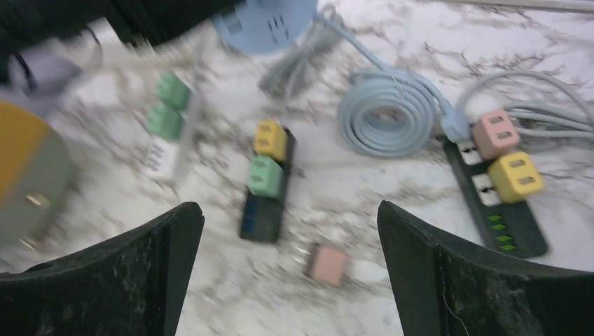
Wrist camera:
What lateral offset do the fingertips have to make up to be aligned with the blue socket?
Left 0.026 metres

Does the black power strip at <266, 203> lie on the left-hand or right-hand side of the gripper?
Left

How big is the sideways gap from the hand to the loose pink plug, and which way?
Right 0.039 metres

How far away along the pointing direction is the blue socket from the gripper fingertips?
Around 0.199 metres

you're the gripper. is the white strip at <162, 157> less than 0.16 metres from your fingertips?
No

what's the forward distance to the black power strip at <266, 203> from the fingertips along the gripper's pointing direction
Around 0.136 metres

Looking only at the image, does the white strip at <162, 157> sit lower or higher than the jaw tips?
Higher

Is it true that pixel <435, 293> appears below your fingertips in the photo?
Yes

